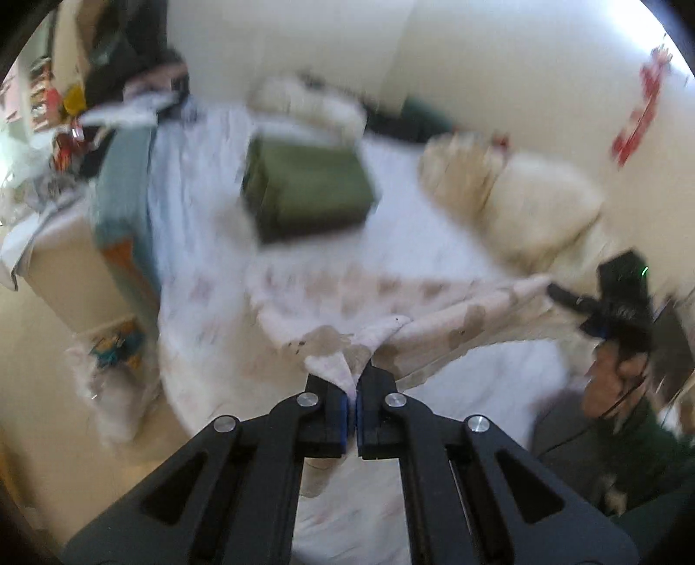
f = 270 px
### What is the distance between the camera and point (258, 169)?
Maybe 18.3 inches.

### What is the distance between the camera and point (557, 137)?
Maybe 31.0 inches.

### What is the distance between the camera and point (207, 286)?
Maybe 18.1 inches.

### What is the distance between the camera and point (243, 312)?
Maybe 18.0 inches.

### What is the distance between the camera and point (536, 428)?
Maybe 17.9 inches.

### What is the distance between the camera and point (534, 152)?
Maybe 36.3 inches.

